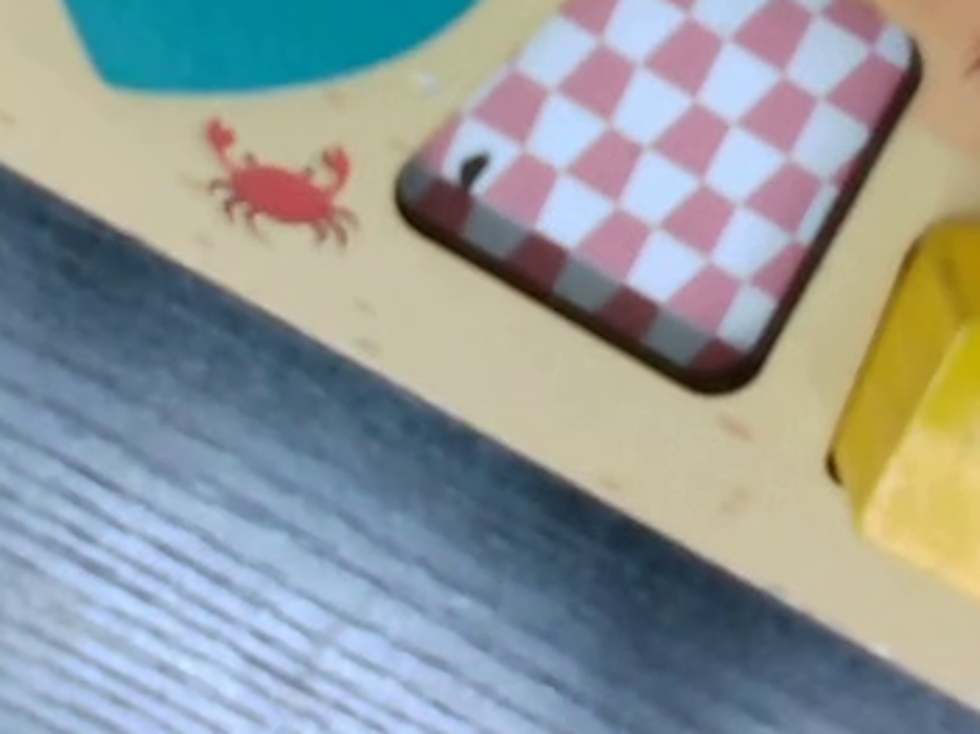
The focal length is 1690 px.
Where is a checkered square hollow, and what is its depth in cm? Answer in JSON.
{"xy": [653, 172], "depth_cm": 13.8}
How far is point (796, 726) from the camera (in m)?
0.162
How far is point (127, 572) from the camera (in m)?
0.157
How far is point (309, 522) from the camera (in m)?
0.153
